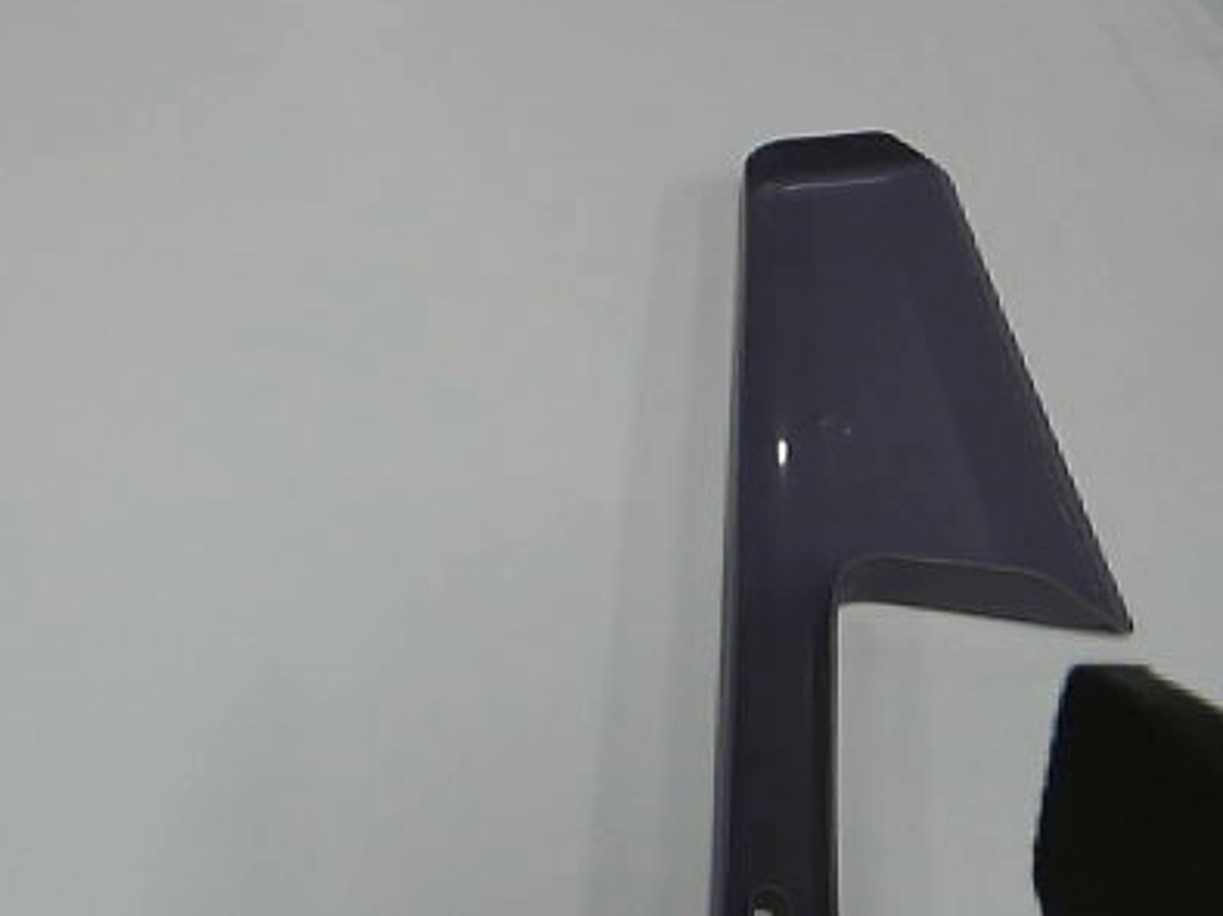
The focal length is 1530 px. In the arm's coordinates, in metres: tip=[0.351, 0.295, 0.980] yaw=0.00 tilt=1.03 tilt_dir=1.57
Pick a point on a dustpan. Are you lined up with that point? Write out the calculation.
Dustpan: pixel (895, 454)
Where the gripper would land if lowered straight down: below the image
Error right in the image ≈ 0.168 m
Error up in the image ≈ 0.253 m
Image right, in the arm's axes = (cos(yaw), sin(yaw)) = (cos(0.00), sin(0.00)) = (1.000, 0.000)
Image up, in the arm's axes = (-sin(yaw), cos(yaw)) = (0.000, 1.000)
Move = error right × image right + error up × image up = 0.168 × (1.000, 0.000) + 0.253 × (0.000, 1.000) = (0.168, 0.253) m
Goal = tip + move = (0.351, 0.295) + (0.168, 0.253) = (0.519, 0.548) m
Distance to move = √(0.168² + 0.253²) = 0.304 m
Lined up (within 0.02 m)? 0.304 ≥ 0.02, so no
